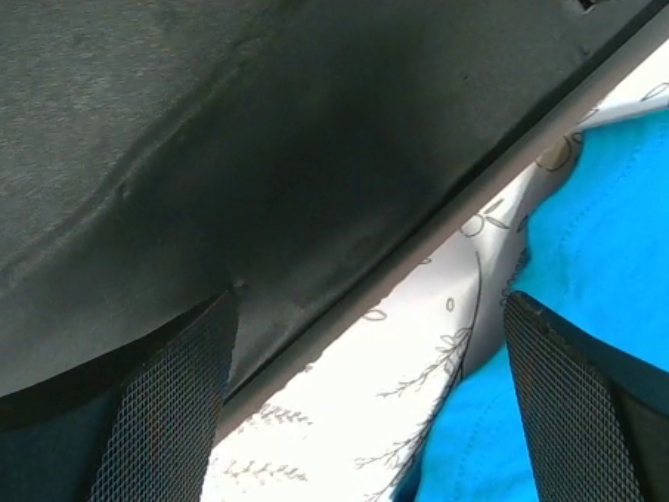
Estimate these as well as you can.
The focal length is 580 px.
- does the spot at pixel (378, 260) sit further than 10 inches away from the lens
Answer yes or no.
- No
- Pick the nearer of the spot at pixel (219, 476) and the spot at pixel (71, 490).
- The spot at pixel (71, 490)
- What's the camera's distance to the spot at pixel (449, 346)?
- ~6.6 inches
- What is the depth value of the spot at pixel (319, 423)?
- ~6.7 inches
